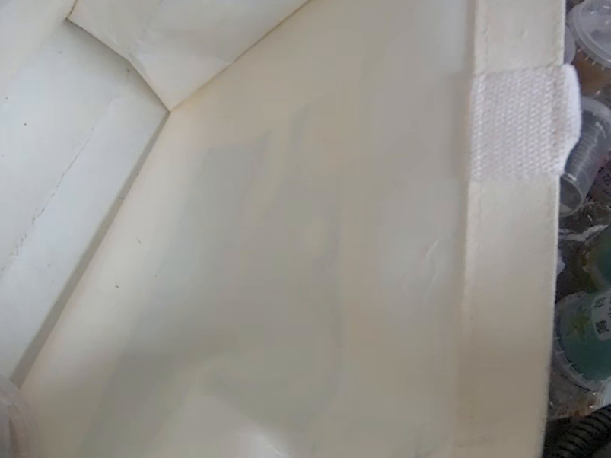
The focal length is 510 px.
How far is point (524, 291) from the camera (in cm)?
16.9
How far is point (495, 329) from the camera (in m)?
0.171
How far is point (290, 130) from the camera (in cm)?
26.0
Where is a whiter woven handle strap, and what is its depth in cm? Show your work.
Position in the image: (523, 129)
Opposite edges: (522, 69), (526, 179)
Size in the image = sqrt((526 - 522)^2 + (179 - 69)^2) = 110 px
True size ≈ 3.5 cm
Depth = focal length * true size / size in the image = 510 * 3.5 / 110 = 16.2 cm
